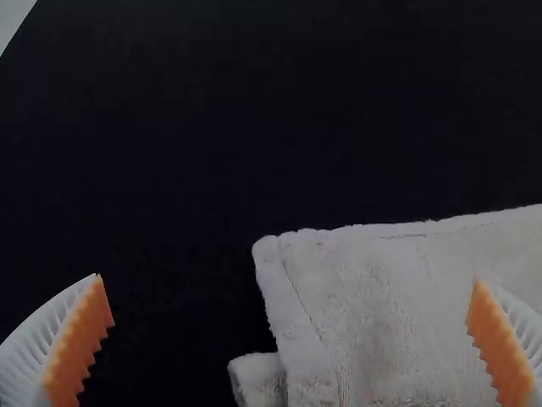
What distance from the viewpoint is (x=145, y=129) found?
10.78 inches

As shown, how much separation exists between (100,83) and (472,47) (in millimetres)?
309

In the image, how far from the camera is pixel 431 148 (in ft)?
0.88

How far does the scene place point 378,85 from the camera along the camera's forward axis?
1.013 feet

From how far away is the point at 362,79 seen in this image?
312mm

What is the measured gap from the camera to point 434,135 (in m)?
0.28

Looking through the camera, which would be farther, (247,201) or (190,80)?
(190,80)

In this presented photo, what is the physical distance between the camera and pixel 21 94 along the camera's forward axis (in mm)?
307

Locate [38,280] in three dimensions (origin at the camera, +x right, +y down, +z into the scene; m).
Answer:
(-0.129, 0.035, 0.203)

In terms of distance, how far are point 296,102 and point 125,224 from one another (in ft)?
0.44

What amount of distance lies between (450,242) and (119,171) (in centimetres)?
18.3

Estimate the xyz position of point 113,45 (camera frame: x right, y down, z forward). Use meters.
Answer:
(-0.151, -0.141, 0.346)

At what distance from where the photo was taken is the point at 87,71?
1.052 ft

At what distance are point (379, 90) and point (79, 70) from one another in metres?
0.23

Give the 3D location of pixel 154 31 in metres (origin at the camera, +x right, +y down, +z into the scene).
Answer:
(-0.117, -0.154, 0.357)

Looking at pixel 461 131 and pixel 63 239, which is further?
pixel 461 131

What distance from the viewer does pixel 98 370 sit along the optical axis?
176 mm

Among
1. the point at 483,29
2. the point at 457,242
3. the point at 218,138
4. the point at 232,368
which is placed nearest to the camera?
the point at 232,368

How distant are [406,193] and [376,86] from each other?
9.9 centimetres

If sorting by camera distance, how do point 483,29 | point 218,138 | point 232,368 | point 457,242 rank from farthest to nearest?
point 483,29, point 218,138, point 457,242, point 232,368

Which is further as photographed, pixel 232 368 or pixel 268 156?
pixel 268 156

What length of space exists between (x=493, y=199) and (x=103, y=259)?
0.691 feet

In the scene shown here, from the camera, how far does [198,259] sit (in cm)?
21.6
